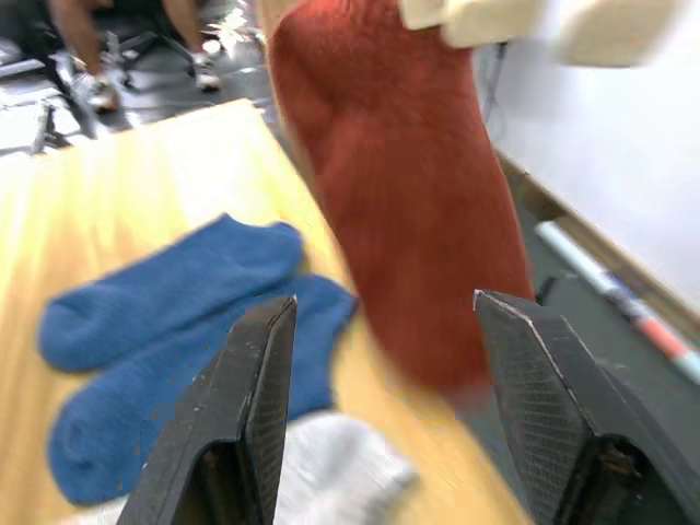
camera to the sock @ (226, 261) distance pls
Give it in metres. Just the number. 0.323
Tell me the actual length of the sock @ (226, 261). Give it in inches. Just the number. 7.2
